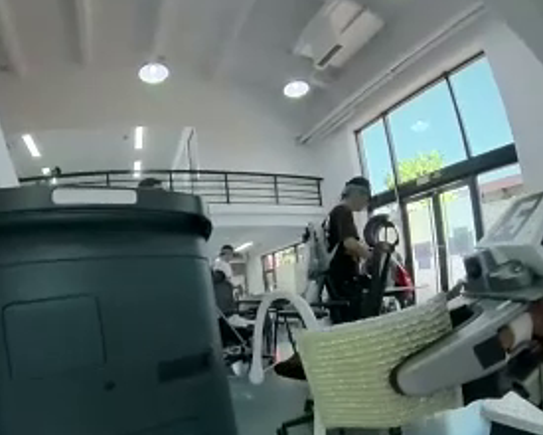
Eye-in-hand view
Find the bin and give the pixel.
(81, 343)
